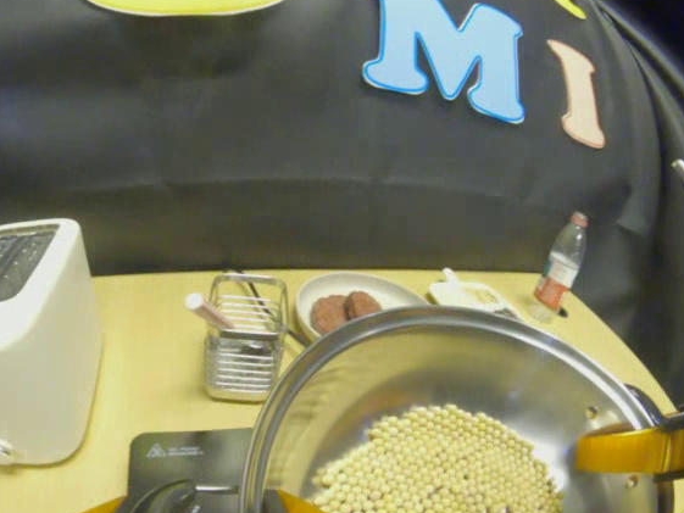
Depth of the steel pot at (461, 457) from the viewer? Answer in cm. about 22.8 cm
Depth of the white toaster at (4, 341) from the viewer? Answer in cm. about 17.1 cm
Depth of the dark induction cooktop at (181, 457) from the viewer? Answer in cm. about 24.6 cm
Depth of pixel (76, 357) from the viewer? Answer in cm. about 28.0 cm
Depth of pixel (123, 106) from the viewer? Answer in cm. about 44.4 cm
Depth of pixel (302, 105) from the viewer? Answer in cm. about 56.0 cm
